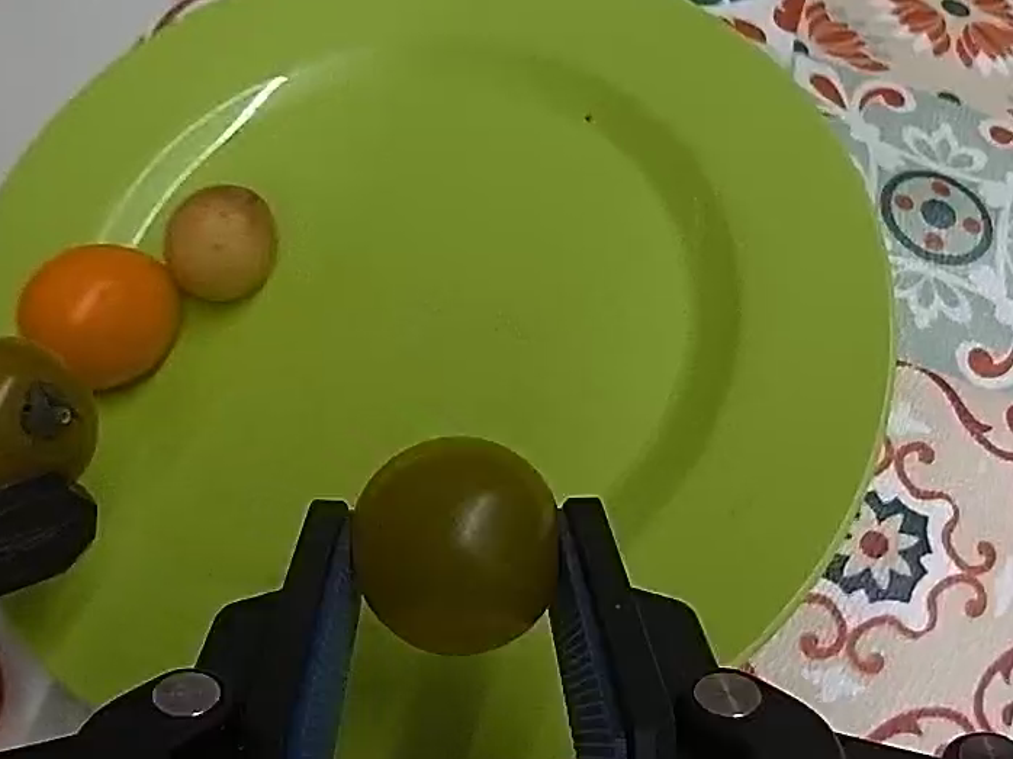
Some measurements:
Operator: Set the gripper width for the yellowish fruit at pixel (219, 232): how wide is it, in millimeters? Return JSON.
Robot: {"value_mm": 26}
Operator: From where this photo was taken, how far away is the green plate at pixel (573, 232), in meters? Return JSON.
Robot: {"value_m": 0.209}
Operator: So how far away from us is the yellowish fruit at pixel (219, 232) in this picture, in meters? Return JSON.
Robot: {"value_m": 0.196}
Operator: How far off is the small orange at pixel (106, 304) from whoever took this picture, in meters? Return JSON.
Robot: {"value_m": 0.182}
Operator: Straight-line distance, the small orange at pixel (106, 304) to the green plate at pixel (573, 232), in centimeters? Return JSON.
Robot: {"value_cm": 10.7}
